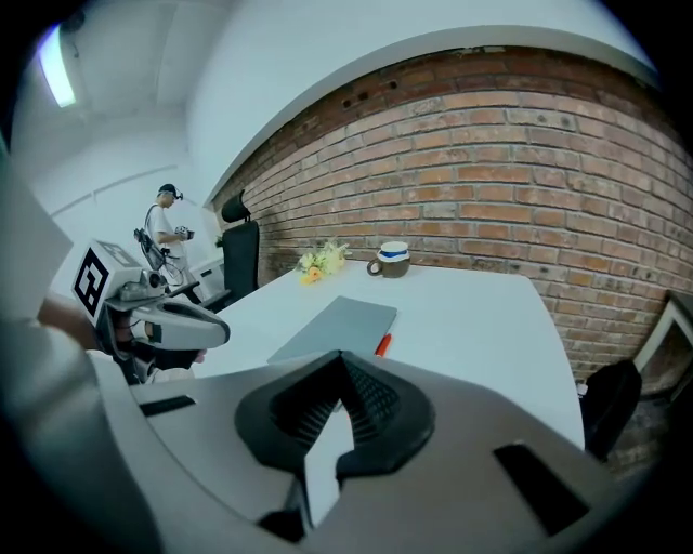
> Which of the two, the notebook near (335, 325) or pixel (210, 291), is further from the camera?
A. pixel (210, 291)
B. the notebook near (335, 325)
A.
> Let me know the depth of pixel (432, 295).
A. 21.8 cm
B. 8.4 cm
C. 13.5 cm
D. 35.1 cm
D.
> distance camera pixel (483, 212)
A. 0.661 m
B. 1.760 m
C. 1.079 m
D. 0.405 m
D.
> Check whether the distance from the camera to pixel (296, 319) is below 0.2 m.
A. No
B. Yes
A.
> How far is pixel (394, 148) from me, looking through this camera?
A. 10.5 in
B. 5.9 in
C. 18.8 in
C.
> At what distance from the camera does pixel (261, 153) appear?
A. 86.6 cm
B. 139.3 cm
A.
